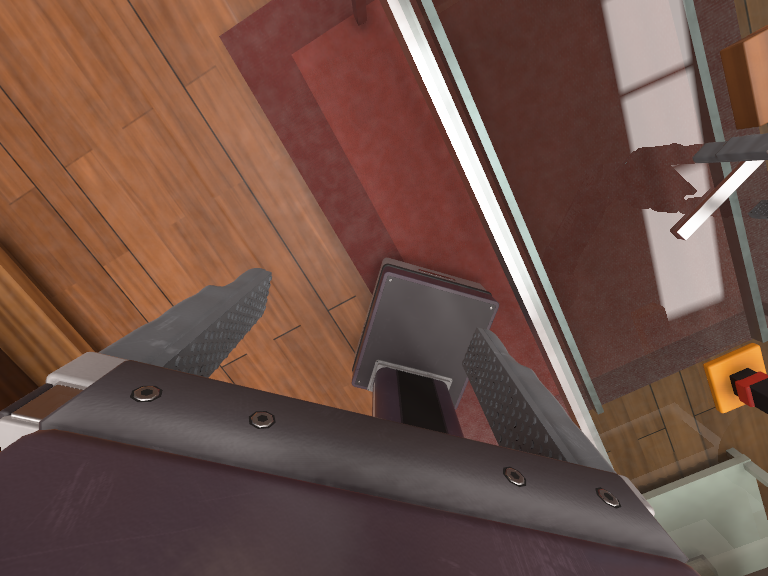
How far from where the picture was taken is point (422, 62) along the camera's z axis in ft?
1.451

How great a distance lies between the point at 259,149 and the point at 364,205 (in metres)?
0.407

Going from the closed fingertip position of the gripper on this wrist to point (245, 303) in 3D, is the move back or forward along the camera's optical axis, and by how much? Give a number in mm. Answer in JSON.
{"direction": "back", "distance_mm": 43}

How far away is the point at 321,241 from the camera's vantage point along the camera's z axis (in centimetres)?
129.1

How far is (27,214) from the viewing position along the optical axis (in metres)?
1.244

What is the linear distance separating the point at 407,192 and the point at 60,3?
3.978 feet

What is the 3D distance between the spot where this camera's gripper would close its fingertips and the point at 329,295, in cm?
118.8

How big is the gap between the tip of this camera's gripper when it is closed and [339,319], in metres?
1.218

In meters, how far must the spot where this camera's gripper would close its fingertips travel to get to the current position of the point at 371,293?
1.150

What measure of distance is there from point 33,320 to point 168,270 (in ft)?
1.561

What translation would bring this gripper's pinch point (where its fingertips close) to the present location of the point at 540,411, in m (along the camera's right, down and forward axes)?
(0.061, 0.025, -0.065)

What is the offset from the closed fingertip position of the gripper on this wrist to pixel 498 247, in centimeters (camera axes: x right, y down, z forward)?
(17.9, -7.8, 33.3)

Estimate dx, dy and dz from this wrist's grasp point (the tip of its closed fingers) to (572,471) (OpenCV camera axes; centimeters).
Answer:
(4.8, 2.3, -10.9)

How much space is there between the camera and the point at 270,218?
1.263m

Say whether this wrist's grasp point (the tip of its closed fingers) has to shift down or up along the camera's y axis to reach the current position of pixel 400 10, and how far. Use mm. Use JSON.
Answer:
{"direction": "up", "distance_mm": 359}

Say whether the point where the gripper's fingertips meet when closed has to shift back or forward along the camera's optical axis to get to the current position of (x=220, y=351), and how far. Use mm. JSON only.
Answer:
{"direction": "back", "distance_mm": 57}

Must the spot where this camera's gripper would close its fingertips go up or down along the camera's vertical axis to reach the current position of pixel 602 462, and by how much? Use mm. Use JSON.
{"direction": "down", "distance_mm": 33}

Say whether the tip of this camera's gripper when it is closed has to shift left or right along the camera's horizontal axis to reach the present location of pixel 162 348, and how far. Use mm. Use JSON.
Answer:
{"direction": "left", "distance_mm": 52}

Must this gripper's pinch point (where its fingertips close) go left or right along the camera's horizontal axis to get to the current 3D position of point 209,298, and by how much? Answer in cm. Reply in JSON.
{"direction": "left", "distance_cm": 5.7}

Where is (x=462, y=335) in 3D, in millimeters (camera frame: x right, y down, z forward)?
(261, 158, 1149)
